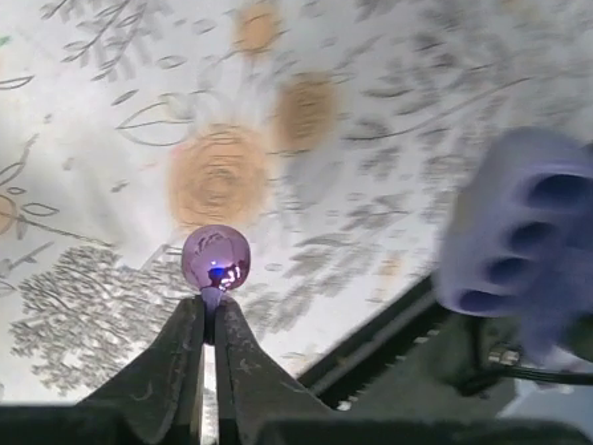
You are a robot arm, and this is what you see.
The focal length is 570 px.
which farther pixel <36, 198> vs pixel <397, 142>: pixel <397, 142>
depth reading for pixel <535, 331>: 172 mm
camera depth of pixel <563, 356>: 165 mm
